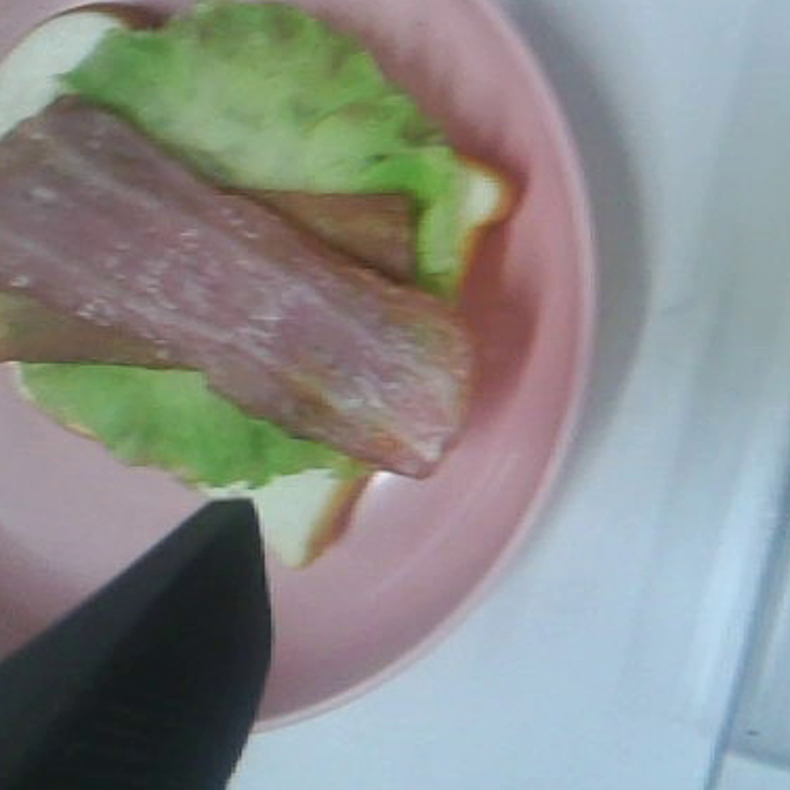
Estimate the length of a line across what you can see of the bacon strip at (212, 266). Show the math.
Real span ≈ 4.4 cm
Edges: (169, 360), (245, 198)
Span in pixels = sqrt((245 - 169)^2 + (360 - 198)^2) = 179 px
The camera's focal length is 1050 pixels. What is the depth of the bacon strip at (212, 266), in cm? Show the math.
Depth = focal length * real span / span in pixels = 1050 * 4.4 / 179 = 25.8 cm
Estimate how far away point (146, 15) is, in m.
0.268
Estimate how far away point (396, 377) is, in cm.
24.0
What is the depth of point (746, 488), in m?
0.272
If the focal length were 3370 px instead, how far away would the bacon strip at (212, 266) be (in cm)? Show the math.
Depth = focal length * real span / span in pixels = 3370 * 4.4 / 179 = 82.8 cm
